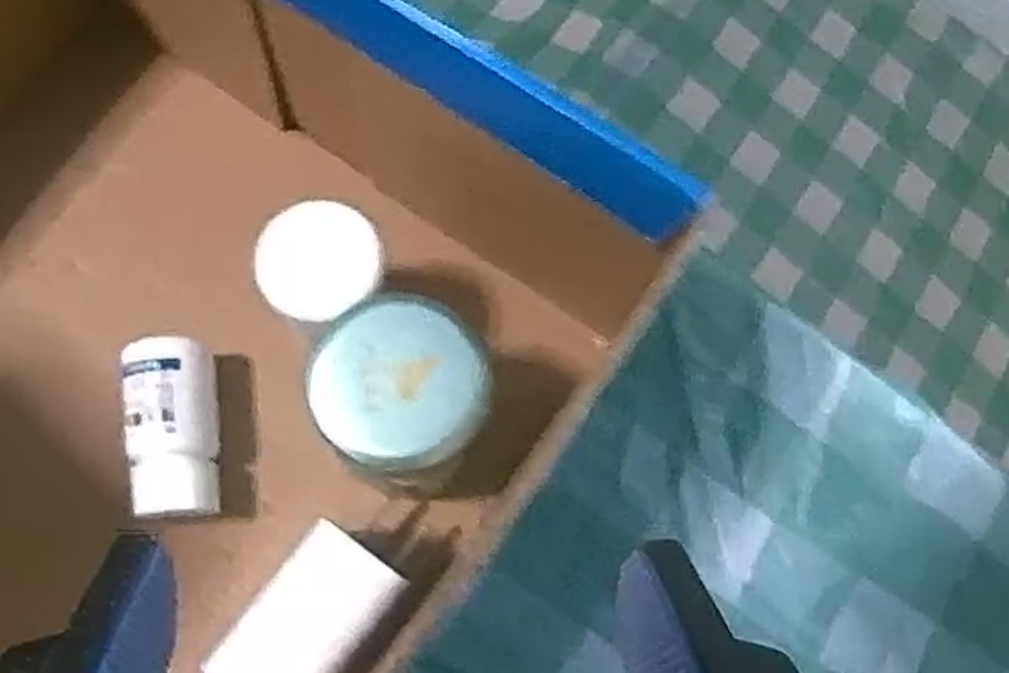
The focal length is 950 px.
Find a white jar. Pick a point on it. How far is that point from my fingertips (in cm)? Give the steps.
Where the fingertips would meet: at (404, 582), depth: about 12.9 cm
White jar: at (166, 377), depth: about 25.8 cm
Forward = object depth - fingertip depth = 25.8 - 12.9 = 12.9 cm
Right of the fingertips: about -6.5 cm
Down from the fingertips: about -2.1 cm
Distance = sqrt(forward^2 + right^2 + down^2) = sqrt(12.9^2 + (-6.5)^2 + (-2.1)^2) = 14.6 cm
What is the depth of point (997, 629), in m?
0.250
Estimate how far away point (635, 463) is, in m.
0.272
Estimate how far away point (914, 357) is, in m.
0.616
